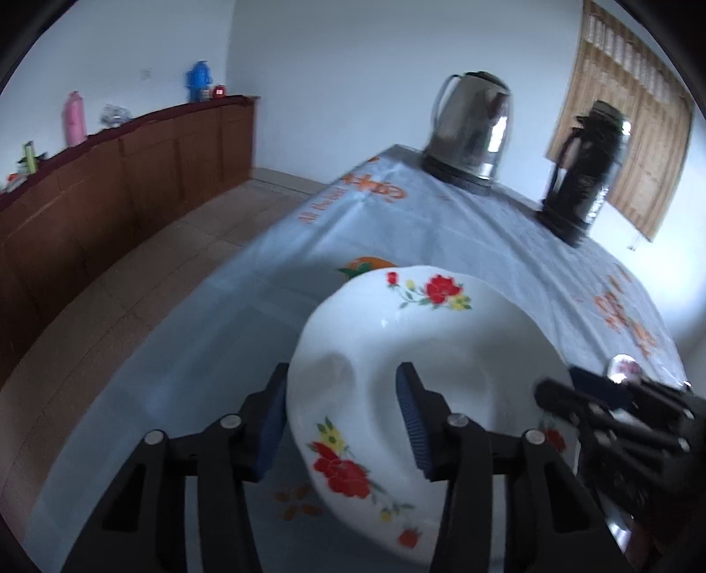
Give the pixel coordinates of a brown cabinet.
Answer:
(110, 185)

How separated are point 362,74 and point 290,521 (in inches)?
79.48

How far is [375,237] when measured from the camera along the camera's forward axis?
0.820ft

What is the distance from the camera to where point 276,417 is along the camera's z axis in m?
0.091

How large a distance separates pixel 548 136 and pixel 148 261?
2530 mm

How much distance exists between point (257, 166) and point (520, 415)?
2.496 meters

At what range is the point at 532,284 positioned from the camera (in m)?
0.256

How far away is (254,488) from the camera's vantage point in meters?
0.095

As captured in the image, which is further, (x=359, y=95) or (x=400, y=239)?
(x=359, y=95)

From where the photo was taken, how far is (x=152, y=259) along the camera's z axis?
126.6cm

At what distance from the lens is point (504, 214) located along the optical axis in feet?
1.303

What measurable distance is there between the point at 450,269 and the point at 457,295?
0.227 ft

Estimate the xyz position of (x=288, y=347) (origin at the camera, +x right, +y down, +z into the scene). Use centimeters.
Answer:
(-3.2, 2.6, 15.2)

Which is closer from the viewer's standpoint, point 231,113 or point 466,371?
point 466,371

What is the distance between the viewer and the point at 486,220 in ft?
1.149

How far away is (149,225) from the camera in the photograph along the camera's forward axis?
1.355 m

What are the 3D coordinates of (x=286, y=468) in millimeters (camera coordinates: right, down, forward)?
(-27, 77, 105)

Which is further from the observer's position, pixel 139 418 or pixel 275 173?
pixel 275 173
